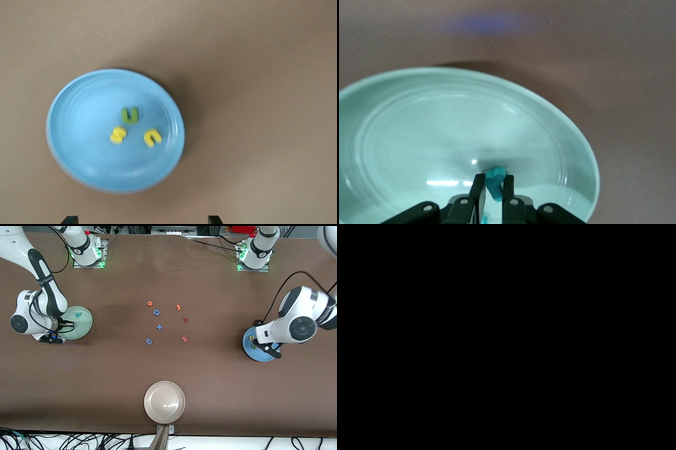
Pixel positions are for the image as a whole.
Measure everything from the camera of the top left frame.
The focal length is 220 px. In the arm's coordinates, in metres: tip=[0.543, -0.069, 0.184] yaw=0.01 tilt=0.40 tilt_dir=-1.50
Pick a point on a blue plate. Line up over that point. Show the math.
Blue plate: pixel (77, 158)
Going straight down, the gripper lands at: (146, 121)
Gap right in the image ≈ -0.111 m
Gap up in the image ≈ -0.054 m
Image right, in the arm's axes = (cos(yaw), sin(yaw)) = (cos(0.01), sin(0.01)) = (1.000, 0.010)
Image up, in the arm's axes = (-sin(yaw), cos(yaw)) = (-0.010, 1.000)
Move = gap right · image right + gap up · image up = -0.111 · (1.000, 0.010) + (-0.054) · (-0.010, 1.000) = (-0.110, -0.055) m
Target = tip + move = (0.543, -0.069) + (-0.110, -0.055) = (0.433, -0.124) m
Distance to move = √((-0.110)² + (-0.055)²) = 0.123 m
Lined up before moving (within 0.02 m)? 0.123 ≥ 0.02, so no
